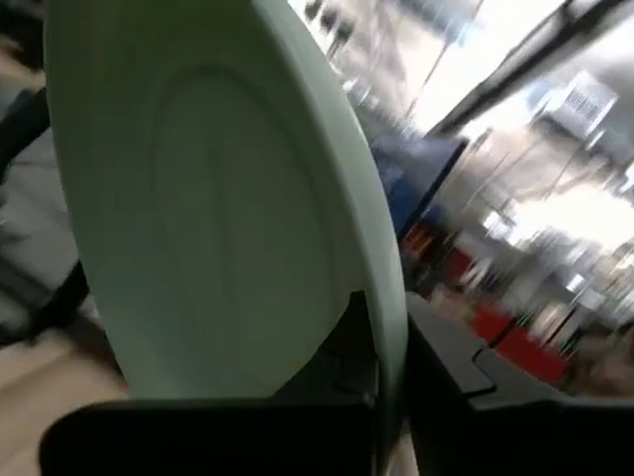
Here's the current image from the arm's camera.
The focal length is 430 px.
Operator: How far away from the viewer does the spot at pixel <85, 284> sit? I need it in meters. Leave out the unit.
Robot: 0.738
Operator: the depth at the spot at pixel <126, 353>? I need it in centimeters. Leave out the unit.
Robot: 18.8
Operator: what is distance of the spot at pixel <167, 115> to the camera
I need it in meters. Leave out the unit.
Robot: 0.158
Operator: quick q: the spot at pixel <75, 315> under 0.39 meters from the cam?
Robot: no
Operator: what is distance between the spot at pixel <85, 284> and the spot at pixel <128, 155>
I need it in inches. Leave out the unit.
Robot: 25.5
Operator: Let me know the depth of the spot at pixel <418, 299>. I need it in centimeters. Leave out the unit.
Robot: 9.8
